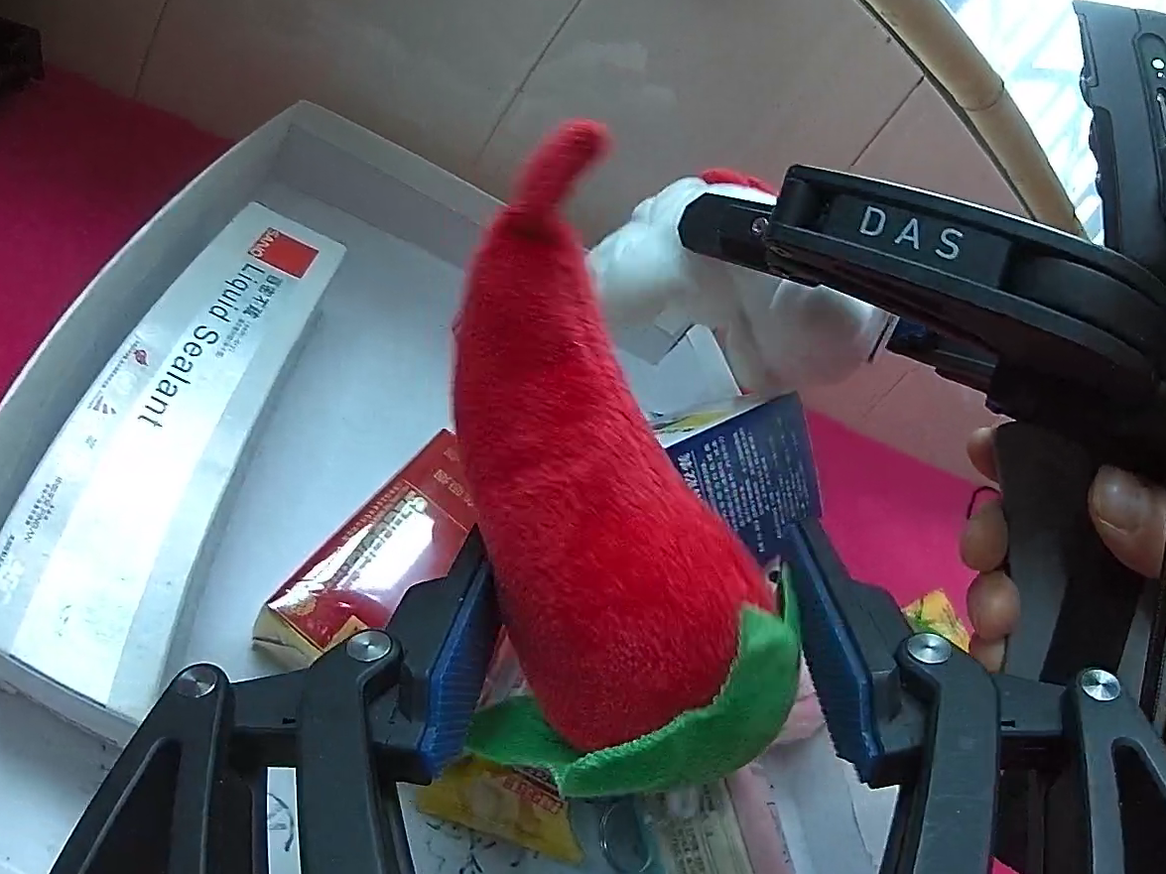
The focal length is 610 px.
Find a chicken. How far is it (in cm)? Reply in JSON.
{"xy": [784, 323], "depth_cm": 17.6}
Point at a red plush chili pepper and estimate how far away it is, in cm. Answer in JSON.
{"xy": [585, 492], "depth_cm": 9.3}
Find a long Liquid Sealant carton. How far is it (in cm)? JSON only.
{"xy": [149, 452], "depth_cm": 9.9}
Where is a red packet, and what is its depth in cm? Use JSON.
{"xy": [367, 561], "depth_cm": 12.8}
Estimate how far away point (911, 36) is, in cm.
33.7
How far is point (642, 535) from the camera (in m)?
0.090
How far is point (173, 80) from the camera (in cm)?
21.0
